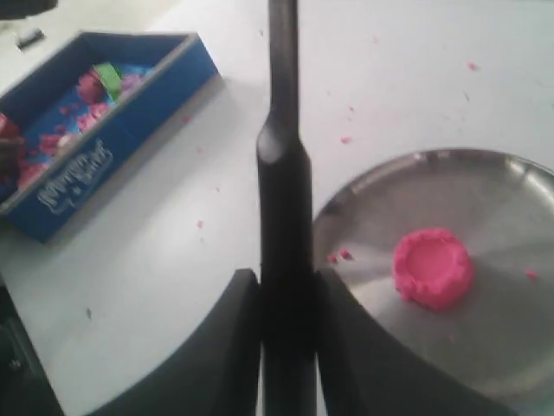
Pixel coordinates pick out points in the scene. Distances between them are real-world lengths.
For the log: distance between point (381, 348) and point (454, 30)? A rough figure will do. Roughly 67 cm in a straight line.
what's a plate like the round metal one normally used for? It's normally used for holding or serving food.
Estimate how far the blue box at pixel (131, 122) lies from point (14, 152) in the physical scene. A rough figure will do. About 23 cm.
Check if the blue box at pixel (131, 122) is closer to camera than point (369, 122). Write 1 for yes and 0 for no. 0
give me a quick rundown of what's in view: A white surface holds a round metal plate with a pink, round lump on it, and an open box with pink and green pieces sits at the upper left. Small pink crumbs are scattered around. A dark, blurry gripper part runs down the middle of the view.
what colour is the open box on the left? Blue
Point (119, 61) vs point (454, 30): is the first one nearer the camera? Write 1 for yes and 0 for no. 0
